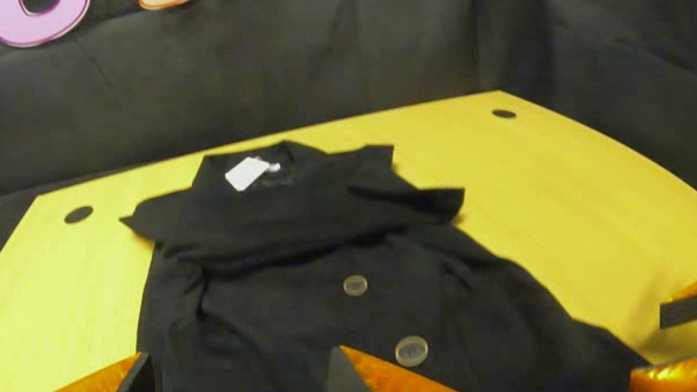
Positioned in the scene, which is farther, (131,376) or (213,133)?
(213,133)

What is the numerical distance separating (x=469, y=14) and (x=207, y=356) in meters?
0.864

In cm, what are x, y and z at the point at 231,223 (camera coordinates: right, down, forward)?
(-10.3, 2.8, 31.0)

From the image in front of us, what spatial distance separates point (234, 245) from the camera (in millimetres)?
288

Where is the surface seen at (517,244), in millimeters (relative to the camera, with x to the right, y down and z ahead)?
(169, 50, 328)

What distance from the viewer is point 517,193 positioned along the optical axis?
1.341 ft

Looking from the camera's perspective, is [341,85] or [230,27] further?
[341,85]

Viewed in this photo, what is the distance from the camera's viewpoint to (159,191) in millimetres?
489

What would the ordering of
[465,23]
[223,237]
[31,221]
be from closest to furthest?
[223,237], [31,221], [465,23]

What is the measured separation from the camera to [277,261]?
0.294 metres

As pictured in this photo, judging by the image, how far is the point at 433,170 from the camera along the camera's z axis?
0.480m

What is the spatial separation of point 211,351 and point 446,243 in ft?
0.711

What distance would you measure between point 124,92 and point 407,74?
58.4 centimetres

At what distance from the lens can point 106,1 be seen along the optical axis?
479 millimetres

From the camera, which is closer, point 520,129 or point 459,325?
point 459,325

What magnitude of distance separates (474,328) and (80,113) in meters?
0.748

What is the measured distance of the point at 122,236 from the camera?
1.234ft

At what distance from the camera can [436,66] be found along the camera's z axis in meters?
0.756

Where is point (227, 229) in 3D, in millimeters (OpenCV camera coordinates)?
(-104, 33, 303)

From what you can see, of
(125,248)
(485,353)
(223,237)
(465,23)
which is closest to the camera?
(485,353)

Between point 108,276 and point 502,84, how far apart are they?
0.921 metres

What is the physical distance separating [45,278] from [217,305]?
0.237 meters

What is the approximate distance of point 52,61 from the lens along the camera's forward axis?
487 millimetres
